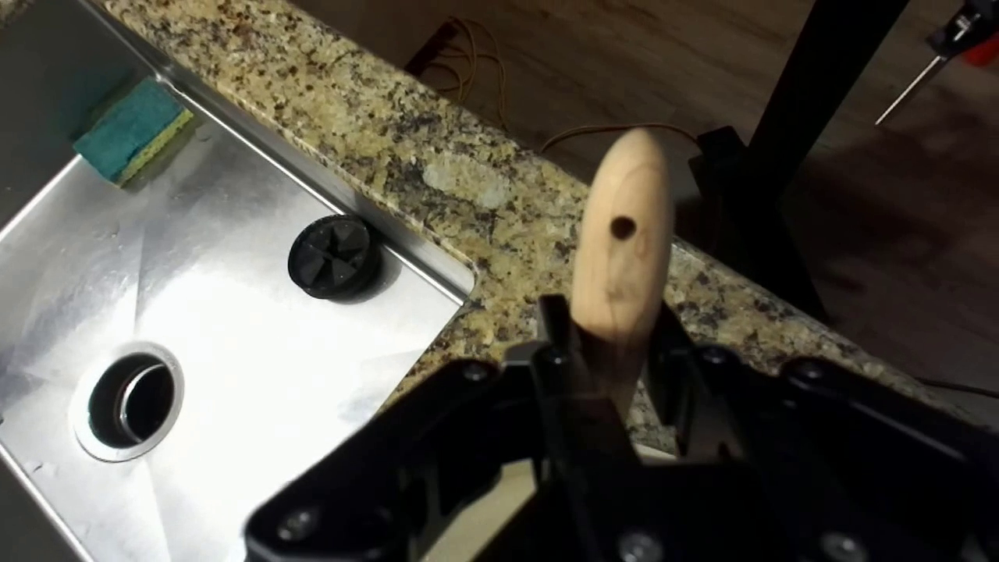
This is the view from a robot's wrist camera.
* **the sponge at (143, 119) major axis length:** 4 in
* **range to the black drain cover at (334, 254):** 21 in
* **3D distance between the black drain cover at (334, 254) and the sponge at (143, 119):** 11 in
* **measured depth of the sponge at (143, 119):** 24 in
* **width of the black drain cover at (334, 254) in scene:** 3 in
